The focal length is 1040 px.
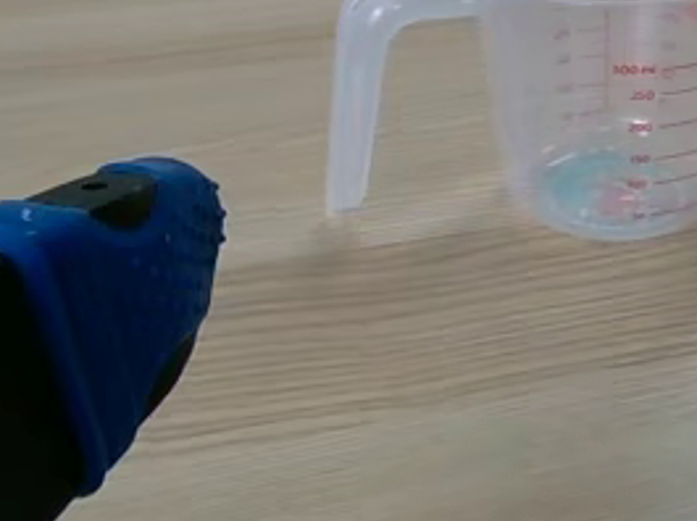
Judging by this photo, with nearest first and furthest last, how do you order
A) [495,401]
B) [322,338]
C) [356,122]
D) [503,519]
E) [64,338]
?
[64,338] < [503,519] < [495,401] < [322,338] < [356,122]

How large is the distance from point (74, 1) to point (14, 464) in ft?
1.609

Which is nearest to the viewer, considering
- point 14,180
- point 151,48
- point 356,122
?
point 356,122

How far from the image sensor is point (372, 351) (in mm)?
291

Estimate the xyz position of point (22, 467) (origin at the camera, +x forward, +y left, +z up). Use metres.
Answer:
(0.091, 0.026, -0.017)

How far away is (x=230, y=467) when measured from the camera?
0.261 m

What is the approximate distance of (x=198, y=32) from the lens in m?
0.499

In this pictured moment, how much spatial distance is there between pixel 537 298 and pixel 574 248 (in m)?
0.028

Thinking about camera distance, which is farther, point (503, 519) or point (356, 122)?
point (356, 122)

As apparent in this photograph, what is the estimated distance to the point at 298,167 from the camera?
0.382 metres

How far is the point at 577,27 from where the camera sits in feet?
0.884

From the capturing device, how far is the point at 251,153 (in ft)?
1.291

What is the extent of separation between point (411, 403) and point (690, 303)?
88 mm

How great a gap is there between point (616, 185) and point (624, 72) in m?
0.042

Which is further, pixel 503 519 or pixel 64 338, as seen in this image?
pixel 503 519

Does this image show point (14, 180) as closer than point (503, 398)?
No

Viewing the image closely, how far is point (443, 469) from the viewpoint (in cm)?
25.0

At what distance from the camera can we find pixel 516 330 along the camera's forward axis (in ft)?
0.954

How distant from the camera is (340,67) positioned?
320 millimetres

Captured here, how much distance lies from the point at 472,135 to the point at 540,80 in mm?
103

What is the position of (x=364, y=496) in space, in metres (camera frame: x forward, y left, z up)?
(0.247, -0.004, -0.055)

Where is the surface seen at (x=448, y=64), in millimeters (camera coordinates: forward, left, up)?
(445, -43, 85)

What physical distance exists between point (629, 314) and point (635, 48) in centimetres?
7.6
